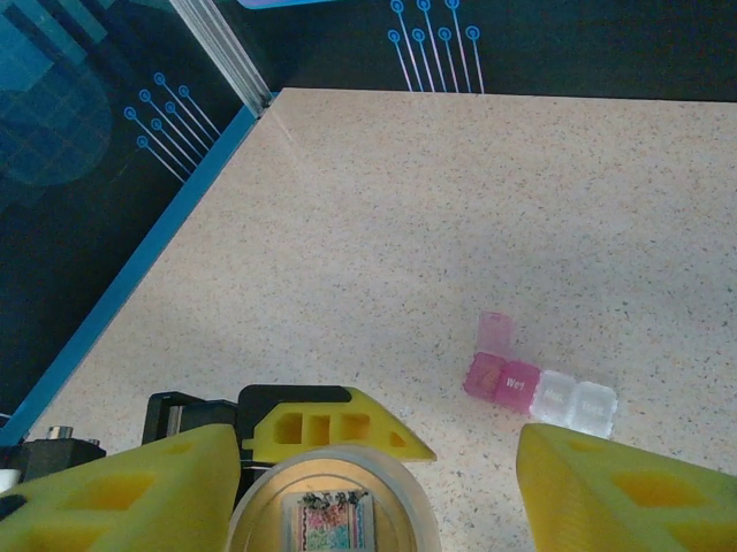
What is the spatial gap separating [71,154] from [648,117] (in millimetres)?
722

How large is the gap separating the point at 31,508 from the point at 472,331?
1.312 ft

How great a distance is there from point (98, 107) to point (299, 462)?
0.684 m

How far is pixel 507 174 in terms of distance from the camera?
1.685ft

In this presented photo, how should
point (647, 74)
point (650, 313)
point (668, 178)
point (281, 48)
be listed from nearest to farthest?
point (650, 313) < point (668, 178) < point (647, 74) < point (281, 48)

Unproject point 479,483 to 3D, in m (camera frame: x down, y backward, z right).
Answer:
(0.165, -0.365, 0.089)

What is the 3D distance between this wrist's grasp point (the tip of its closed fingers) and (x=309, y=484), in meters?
0.038

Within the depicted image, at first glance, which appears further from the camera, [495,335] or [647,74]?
[647,74]

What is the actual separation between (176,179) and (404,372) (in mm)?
541

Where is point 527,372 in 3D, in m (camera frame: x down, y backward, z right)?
(0.076, -0.373, 0.131)

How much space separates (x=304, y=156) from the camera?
2.184ft

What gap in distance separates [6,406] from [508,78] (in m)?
0.803

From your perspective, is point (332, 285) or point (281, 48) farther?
point (281, 48)

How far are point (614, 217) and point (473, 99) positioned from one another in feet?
0.852

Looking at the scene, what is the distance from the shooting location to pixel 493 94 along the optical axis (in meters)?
0.589

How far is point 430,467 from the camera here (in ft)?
1.264

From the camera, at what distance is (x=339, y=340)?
0.483 meters

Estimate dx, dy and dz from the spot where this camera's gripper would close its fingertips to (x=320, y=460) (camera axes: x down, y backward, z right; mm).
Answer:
(14, -28, -15)

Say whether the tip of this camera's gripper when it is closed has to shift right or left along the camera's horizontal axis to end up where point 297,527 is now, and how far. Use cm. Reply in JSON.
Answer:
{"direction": "left", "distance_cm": 2.1}

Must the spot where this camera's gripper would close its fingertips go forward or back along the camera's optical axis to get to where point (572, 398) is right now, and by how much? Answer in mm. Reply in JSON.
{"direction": "forward", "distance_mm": 259}

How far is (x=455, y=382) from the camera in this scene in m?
0.415

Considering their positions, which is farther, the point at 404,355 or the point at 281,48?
the point at 281,48

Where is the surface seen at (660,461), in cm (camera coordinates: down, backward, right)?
(2.9, -7.2, 4.7)

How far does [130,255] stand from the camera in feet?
2.349

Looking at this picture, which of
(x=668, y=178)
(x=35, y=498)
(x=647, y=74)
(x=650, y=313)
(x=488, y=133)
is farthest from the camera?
(x=488, y=133)

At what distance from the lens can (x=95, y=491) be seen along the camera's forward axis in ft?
0.231

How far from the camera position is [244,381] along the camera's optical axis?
502 mm
